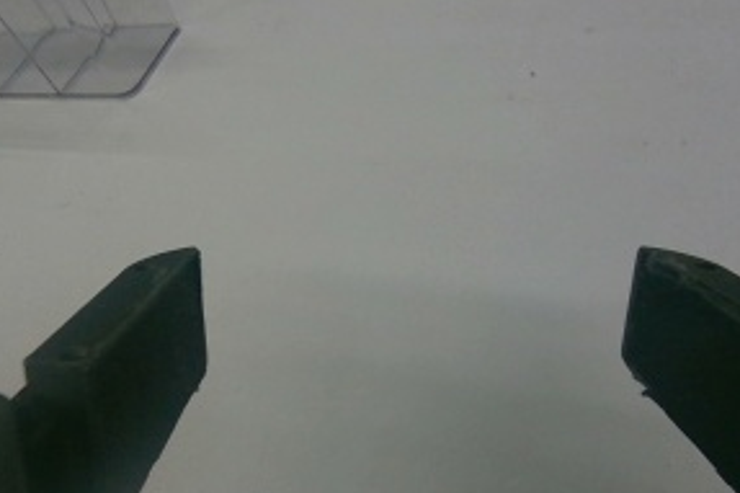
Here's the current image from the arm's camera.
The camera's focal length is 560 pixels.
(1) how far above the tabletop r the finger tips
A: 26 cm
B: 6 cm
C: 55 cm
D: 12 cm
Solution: B
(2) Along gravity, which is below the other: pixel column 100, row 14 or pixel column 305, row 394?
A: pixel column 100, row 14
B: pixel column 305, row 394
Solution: B
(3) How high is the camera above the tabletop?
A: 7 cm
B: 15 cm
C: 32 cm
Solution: B
